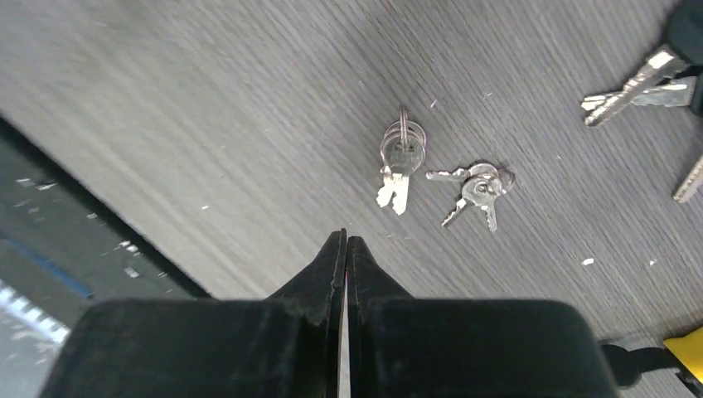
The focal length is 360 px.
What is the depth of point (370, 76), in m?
0.154
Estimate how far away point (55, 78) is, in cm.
17.3
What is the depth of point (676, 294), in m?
0.183
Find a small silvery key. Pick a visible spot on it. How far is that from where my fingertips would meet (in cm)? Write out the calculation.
Where the fingertips would meet: at (346, 240), depth: about 14.9 cm
Small silvery key: at (404, 140), depth: about 16.5 cm
Ahead = object depth - fingertip depth = 16.5 - 14.9 = 1.6 cm
Right of the fingertips: about 2.6 cm
Down from the fingertips: about -4.4 cm
Total distance = sqrt(ahead^2 + right^2 + down^2) = sqrt(1.6^2 + 2.6^2 + (-4.4)^2) = 5.4 cm
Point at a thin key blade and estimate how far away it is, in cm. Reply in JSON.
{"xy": [665, 64], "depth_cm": 13.2}
